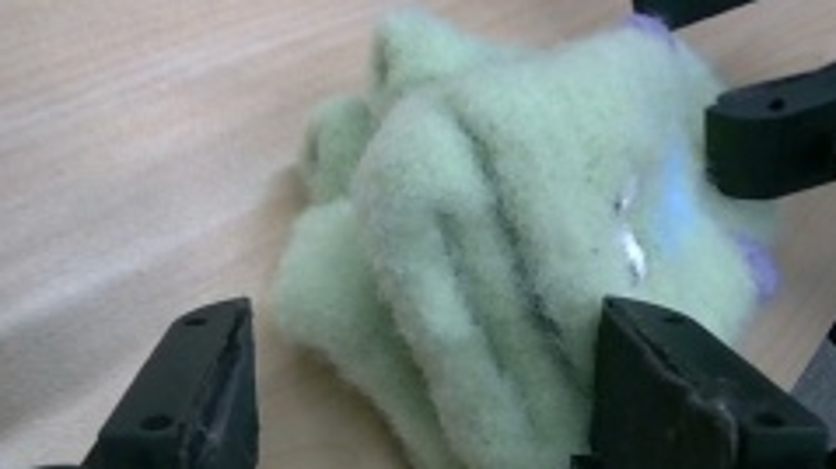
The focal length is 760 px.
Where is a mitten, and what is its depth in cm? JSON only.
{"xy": [505, 285], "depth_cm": 11.3}
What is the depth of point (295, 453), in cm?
13.0
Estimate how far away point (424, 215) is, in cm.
10.9
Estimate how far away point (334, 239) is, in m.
0.123
